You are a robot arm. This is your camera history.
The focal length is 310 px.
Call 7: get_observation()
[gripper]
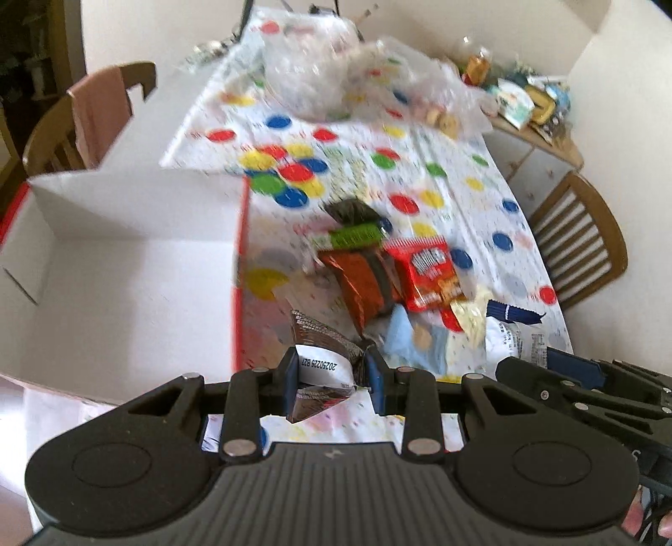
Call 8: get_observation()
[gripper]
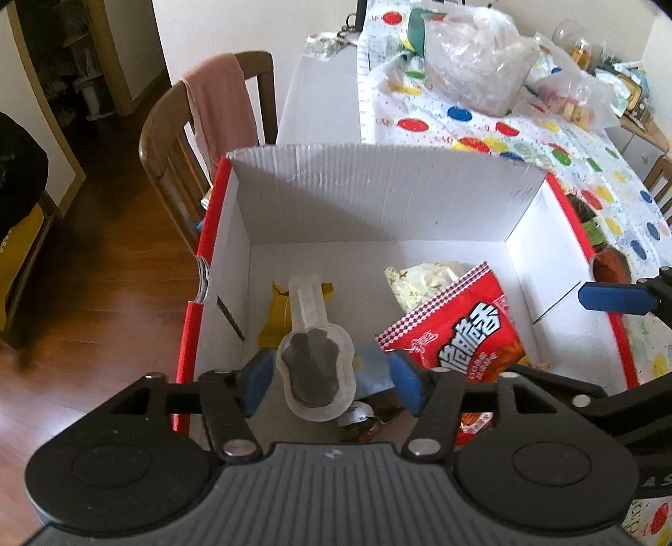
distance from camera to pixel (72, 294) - 105.6cm
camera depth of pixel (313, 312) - 22.3cm
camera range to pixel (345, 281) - 27.8cm
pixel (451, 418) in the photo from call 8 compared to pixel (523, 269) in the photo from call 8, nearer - Pixel (451, 418) in the photo from call 8
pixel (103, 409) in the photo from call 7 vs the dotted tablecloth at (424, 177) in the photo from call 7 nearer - Pixel (103, 409) in the photo from call 7
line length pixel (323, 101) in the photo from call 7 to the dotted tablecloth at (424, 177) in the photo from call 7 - 22.8cm
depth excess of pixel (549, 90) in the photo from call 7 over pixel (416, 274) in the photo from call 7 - 42.4cm
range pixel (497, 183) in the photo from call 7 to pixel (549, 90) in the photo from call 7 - 68.4cm
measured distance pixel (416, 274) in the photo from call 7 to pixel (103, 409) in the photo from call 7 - 37.8cm
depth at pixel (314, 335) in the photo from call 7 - 14.5cm
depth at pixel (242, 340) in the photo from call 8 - 24.0cm
